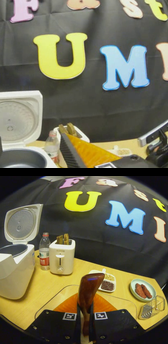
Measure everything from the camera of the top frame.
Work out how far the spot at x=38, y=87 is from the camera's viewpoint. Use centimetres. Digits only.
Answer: 82.2
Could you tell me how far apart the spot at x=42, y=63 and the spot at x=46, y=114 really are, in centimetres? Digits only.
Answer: 38.5
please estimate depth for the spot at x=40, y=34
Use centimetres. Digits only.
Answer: 81.5
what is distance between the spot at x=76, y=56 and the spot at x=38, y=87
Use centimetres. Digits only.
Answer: 33.7
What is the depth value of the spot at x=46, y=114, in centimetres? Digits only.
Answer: 83.5
